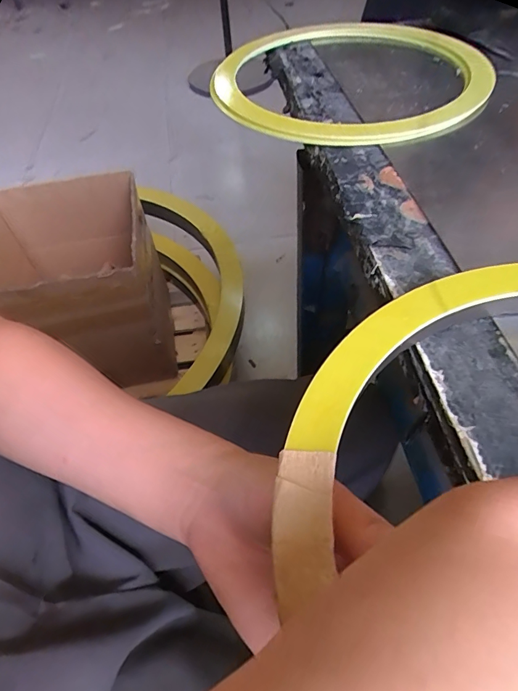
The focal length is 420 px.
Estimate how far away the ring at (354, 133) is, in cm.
34.7
